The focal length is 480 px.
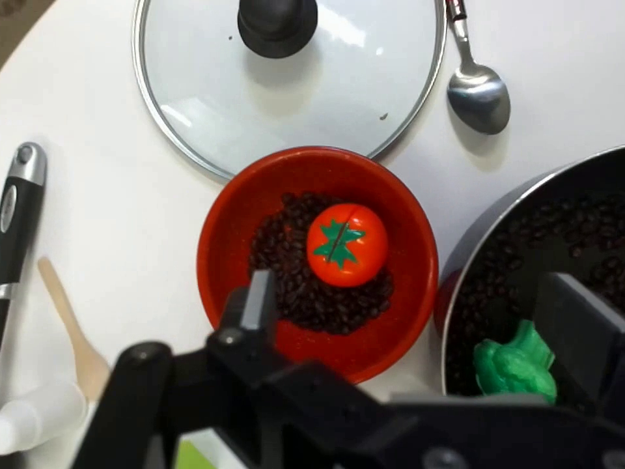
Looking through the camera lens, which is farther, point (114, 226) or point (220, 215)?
point (114, 226)

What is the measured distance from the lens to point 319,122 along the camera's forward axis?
37.4 cm

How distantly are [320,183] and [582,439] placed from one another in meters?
0.281

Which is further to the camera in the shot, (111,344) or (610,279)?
(111,344)

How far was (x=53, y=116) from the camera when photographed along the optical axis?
415mm

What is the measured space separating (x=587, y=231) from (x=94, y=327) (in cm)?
40.1

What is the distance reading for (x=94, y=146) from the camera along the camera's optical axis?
1.339ft

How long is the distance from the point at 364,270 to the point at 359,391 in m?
0.235

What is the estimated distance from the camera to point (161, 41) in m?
0.395

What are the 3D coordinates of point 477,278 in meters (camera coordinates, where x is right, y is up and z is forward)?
(0.122, -0.033, 0.352)

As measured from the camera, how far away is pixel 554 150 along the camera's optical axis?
1.152ft

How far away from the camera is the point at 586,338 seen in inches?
5.20

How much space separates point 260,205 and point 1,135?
0.253m

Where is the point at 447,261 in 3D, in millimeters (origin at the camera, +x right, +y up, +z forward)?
(101, -20, 355)

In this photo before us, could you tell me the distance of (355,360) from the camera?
330 millimetres

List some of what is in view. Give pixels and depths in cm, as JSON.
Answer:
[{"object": "tomato", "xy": [362, 257], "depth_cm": 32.2}, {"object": "bowl", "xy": [226, 247], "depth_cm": 35.4}]

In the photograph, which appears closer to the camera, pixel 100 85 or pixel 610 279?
pixel 610 279

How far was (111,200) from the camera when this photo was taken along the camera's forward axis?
40.6cm
